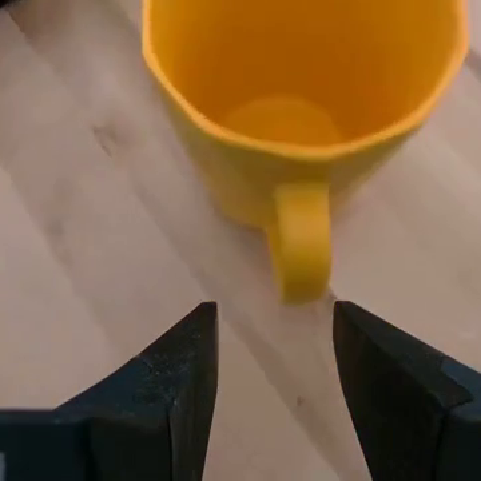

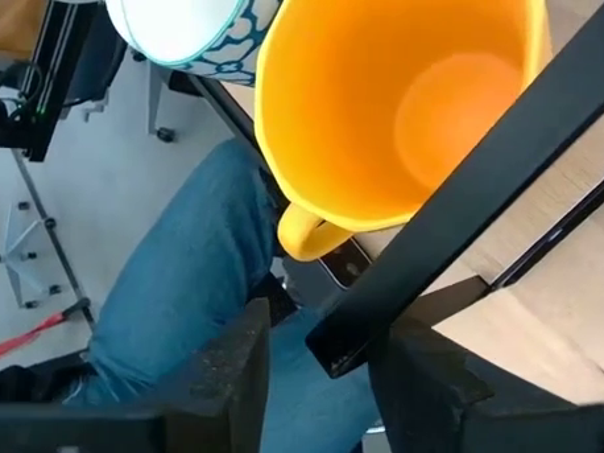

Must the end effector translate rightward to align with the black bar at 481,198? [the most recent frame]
yes
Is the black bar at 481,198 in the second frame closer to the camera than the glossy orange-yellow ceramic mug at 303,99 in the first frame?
yes
